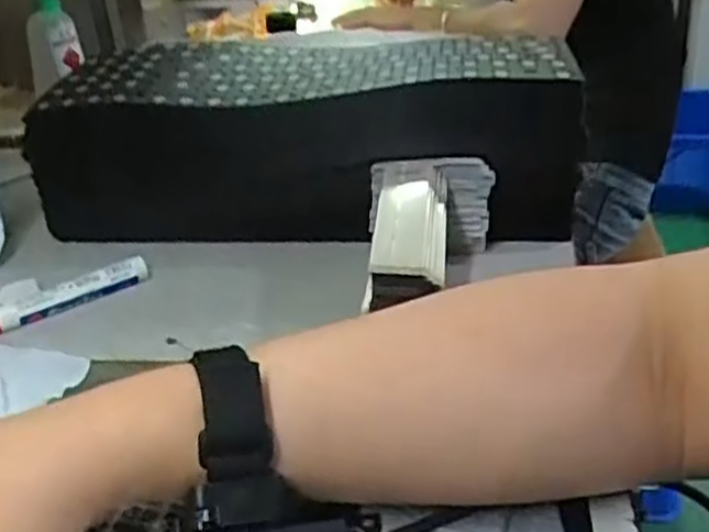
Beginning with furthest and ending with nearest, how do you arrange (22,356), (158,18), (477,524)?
(158,18), (22,356), (477,524)

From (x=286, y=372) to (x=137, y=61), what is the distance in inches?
15.07

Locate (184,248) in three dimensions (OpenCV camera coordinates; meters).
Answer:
(-0.125, -0.012, 0.579)

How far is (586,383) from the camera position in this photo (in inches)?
11.92

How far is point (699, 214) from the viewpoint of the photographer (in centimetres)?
266.6

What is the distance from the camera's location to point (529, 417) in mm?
302

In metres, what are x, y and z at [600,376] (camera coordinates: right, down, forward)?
(0.093, 0.042, 0.304)

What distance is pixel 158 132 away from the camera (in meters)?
0.55

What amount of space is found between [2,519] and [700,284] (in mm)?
266

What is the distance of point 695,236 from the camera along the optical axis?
2.63 meters

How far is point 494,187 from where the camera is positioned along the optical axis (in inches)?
20.44

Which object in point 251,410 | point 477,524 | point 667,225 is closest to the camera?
point 251,410

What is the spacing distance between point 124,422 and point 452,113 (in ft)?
1.04

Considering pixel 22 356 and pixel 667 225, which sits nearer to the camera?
pixel 22 356

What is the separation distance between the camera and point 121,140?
55.3 centimetres

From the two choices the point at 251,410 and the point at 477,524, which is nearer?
the point at 251,410

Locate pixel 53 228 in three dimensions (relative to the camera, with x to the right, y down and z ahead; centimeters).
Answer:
(-22.7, -2.9, 59.3)

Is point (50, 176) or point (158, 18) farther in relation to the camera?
point (158, 18)

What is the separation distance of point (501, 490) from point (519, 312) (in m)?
0.07

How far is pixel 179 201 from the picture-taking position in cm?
57.3

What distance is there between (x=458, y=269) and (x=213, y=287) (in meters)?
0.16

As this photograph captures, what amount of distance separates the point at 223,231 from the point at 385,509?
0.30m

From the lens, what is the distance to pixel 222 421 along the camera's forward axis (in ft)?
0.94
